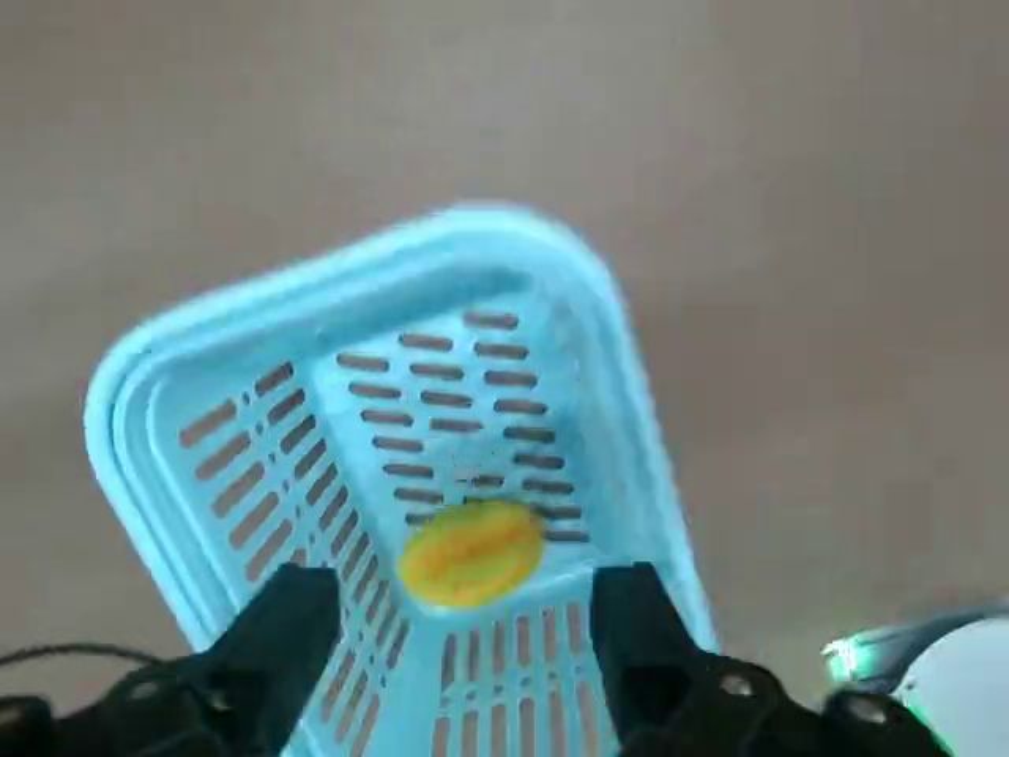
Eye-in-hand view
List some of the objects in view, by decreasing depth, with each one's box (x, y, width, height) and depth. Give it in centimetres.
white round device: [894, 618, 115, 139]; 44.6 cm
light blue plastic basket: [85, 208, 629, 549]; 41.9 cm
yellow oval object: [397, 500, 147, 107]; 41.5 cm

